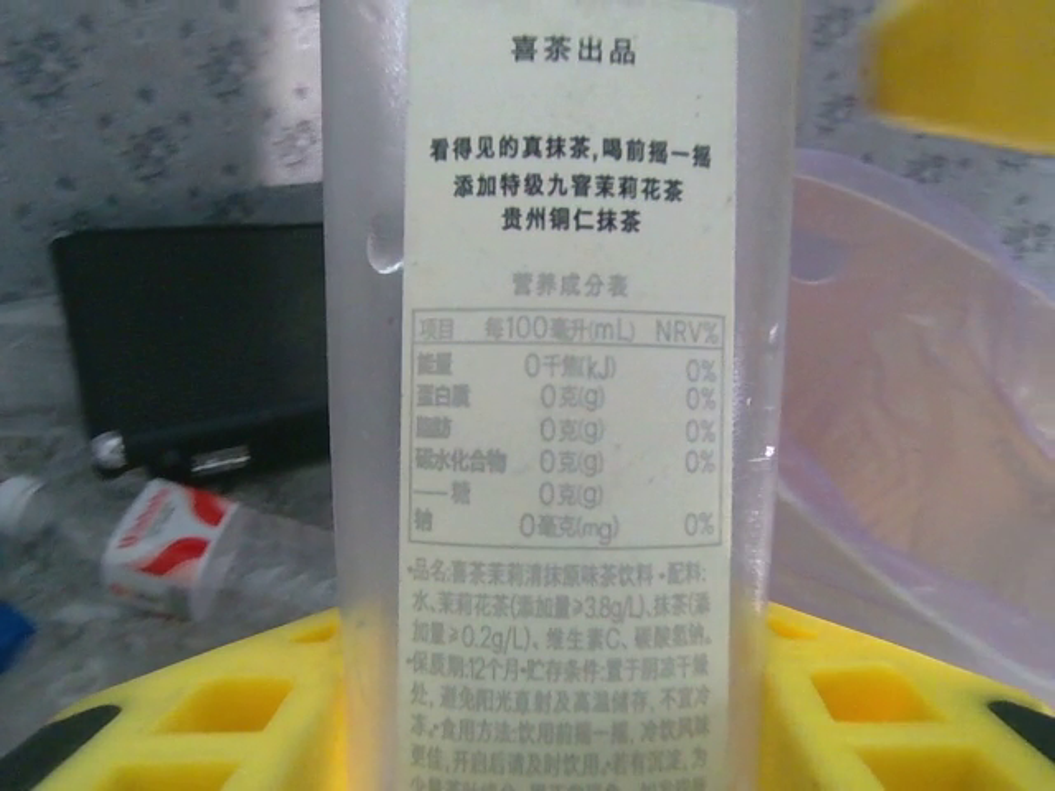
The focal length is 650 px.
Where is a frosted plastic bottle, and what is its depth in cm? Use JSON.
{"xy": [557, 173], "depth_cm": 6.1}
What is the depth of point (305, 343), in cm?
45.5
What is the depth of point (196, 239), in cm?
48.6
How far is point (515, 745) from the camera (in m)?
0.06
